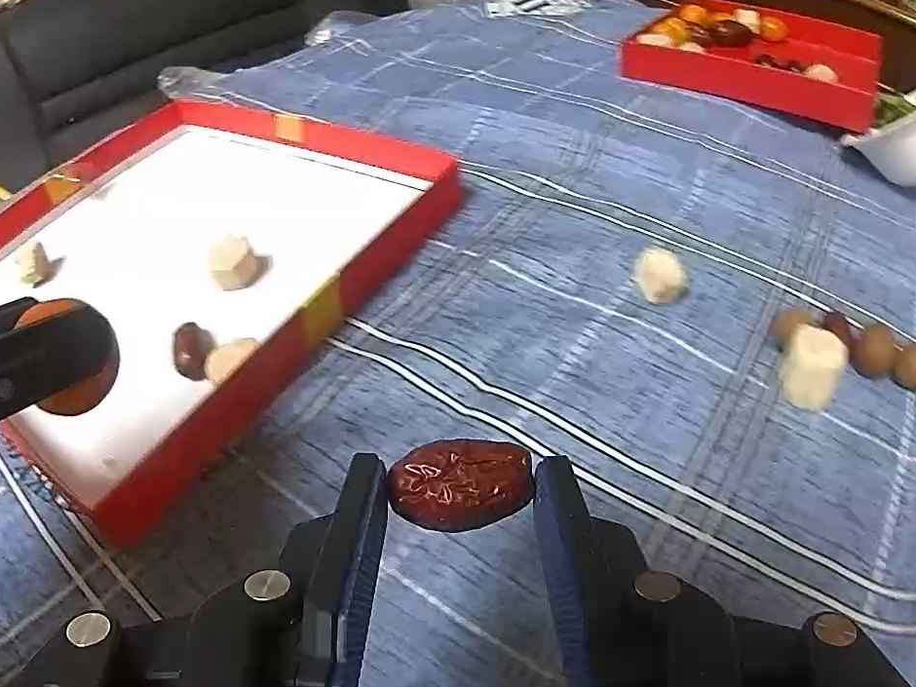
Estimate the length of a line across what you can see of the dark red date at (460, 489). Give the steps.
Actual size: about 1.9 cm
Edges: (460, 439), (460, 530)
Apparent size = 530 - 439 = 91 px
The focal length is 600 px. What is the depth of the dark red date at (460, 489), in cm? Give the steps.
Depth = focal length * actual size / apparent size = 600 * 1.9 / 91 = 12.5 cm
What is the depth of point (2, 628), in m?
0.161
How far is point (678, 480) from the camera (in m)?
0.210
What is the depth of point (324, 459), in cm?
22.3
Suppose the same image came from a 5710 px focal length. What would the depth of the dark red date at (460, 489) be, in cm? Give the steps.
Depth = focal length * actual size / apparent size = 5710 * 1.9 / 91 = 119.2 cm
